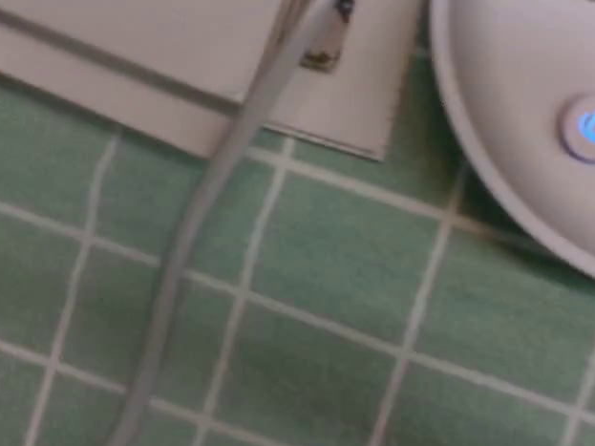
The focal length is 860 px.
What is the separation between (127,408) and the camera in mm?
249

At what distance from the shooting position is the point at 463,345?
0.23 meters

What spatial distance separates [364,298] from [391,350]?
0.02 metres

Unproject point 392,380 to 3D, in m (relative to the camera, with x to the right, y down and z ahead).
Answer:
(0.026, 0.043, 0.234)

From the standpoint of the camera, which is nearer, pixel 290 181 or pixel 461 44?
pixel 461 44

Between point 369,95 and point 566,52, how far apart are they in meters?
0.06

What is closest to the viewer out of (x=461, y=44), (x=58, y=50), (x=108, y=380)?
(x=461, y=44)

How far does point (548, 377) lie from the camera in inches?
8.79

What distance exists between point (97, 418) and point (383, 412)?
3.28 inches

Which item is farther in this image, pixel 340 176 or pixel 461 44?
pixel 340 176

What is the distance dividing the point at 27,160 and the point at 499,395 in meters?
0.15

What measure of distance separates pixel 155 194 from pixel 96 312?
0.126 ft

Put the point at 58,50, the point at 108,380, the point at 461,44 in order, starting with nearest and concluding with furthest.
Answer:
1. the point at 461,44
2. the point at 58,50
3. the point at 108,380

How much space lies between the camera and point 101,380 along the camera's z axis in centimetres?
25.5

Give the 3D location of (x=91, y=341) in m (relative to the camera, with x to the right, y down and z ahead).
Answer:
(-0.058, 0.034, 0.255)

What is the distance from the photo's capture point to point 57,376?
25.8 centimetres

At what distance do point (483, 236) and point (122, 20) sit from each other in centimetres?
10.4

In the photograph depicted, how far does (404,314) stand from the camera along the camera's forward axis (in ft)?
0.76

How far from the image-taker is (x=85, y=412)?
25.7 cm

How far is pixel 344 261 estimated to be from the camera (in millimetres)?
234

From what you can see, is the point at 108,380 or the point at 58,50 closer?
the point at 58,50

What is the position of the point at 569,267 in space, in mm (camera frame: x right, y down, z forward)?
(71, 12, 221)

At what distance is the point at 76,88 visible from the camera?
22.5cm
